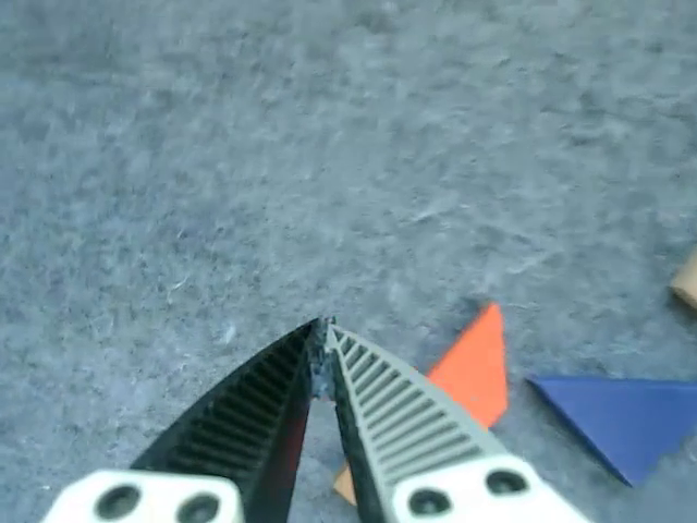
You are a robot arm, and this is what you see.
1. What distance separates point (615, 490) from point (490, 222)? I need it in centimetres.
10.2
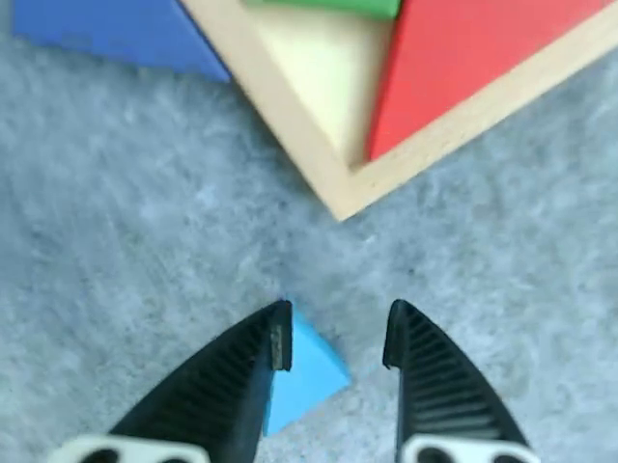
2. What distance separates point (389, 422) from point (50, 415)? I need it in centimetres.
11.4
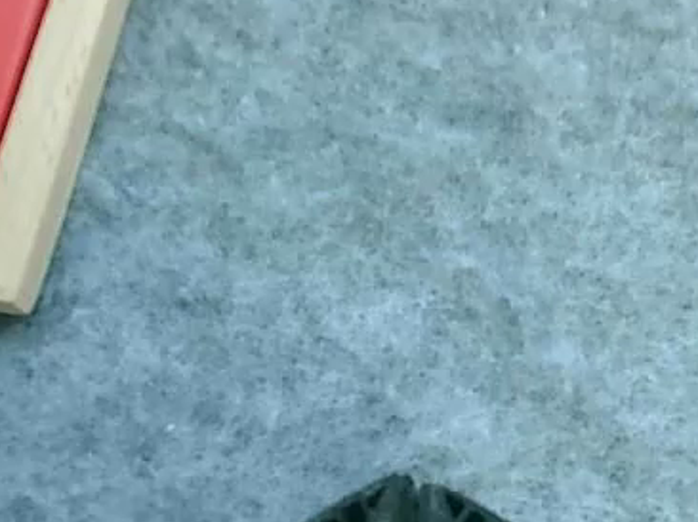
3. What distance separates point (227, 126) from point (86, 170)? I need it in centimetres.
2.5
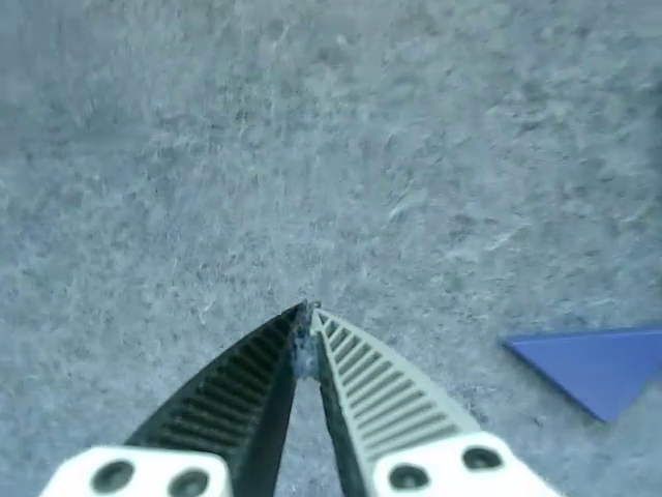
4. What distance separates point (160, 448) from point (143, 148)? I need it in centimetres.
14.9
